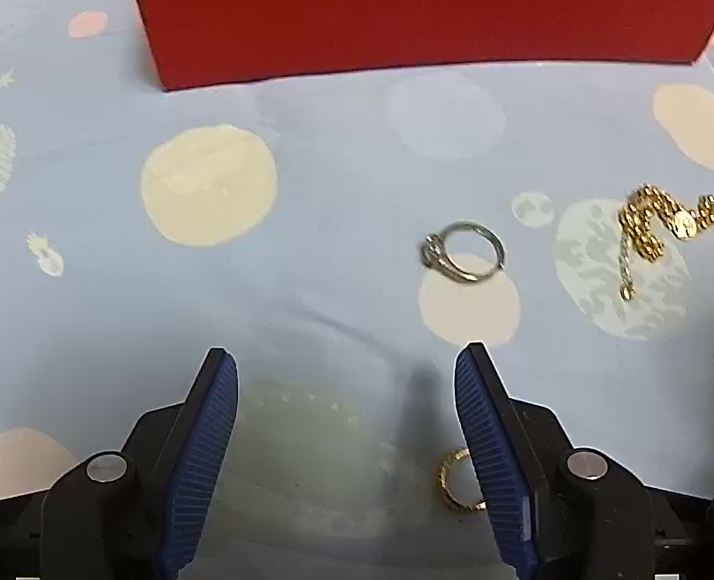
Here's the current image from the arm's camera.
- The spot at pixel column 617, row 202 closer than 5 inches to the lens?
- No
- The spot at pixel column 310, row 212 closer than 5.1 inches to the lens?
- No
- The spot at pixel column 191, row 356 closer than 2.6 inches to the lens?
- No
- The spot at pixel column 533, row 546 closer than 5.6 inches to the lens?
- Yes
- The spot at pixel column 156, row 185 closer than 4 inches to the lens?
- No
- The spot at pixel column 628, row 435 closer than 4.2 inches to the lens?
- No
